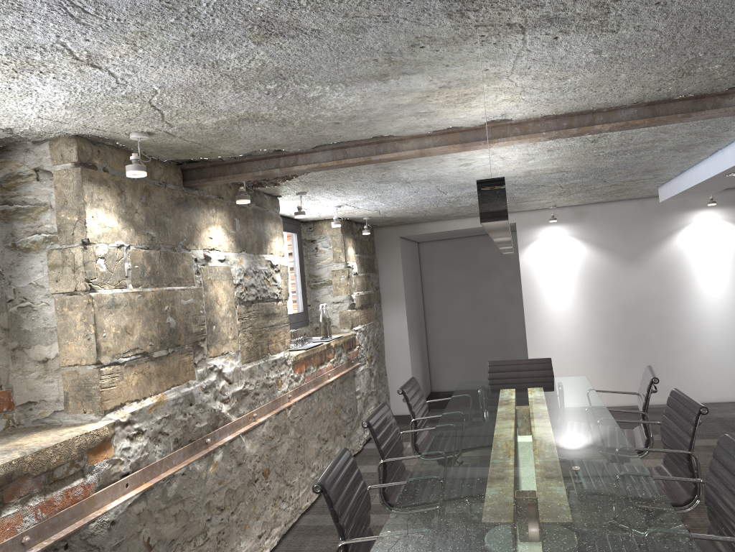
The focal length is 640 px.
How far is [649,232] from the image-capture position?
260 inches

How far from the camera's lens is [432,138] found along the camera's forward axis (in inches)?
113

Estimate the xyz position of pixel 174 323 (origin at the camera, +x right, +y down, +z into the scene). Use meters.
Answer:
(-0.88, 0.21, 2.89)

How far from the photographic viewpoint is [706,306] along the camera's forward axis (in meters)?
6.49

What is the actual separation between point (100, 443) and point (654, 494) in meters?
1.94

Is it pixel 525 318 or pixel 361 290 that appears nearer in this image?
pixel 361 290

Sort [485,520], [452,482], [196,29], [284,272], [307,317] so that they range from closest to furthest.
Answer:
[196,29], [485,520], [452,482], [284,272], [307,317]

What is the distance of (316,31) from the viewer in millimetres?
1627

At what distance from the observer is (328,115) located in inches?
95.3

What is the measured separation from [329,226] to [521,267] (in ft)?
7.42

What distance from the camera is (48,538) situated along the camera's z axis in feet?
6.56

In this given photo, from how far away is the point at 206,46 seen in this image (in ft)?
5.44

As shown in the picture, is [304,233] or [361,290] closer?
[304,233]

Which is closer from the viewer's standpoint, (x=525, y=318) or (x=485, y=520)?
(x=485, y=520)

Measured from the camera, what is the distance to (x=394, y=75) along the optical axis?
2.03 m

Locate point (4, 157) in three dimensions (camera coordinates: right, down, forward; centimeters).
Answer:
(-139, -45, 243)

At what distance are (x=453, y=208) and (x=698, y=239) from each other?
2.62 m

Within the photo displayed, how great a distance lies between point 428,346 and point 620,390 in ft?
8.56

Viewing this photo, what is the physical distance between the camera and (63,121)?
2198 millimetres

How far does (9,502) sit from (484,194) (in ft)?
5.41

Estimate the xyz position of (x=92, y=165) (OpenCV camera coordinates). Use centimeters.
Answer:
(-105, -42, 244)

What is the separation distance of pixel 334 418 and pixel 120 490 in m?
2.91

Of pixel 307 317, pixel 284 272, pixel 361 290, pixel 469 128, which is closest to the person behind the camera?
pixel 469 128
